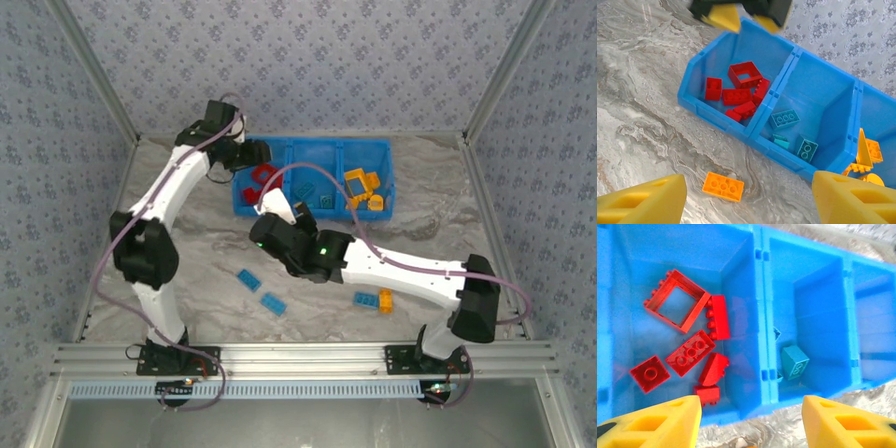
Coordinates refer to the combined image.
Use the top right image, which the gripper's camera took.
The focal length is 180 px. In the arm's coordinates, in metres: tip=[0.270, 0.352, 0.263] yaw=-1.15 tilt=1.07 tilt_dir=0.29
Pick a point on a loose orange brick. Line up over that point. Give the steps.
Loose orange brick: at (722, 186)
Spot straight below the gripper: (713, 221)
Error right in the image ≈ 0.010 m
Error up in the image ≈ 0.048 m
Image right, in the arm's axes = (cos(yaw), sin(yaw)) = (cos(-1.15), sin(-1.15)) = (0.408, -0.913)
Image up, in the arm's axes = (-sin(yaw), cos(yaw)) = (0.913, 0.408)
Move = error right · image right + error up · image up = 0.010 · (0.408, -0.913) + 0.048 · (0.913, 0.408) = (0.048, 0.010) m
Target = tip + move = (0.270, 0.352) + (0.048, 0.010) = (0.318, 0.362) m
Distance to move = √(0.048² + 0.010²) = 0.049 m
Lined up before the move (within 0.02 m)? 0.049 ≥ 0.02, so no
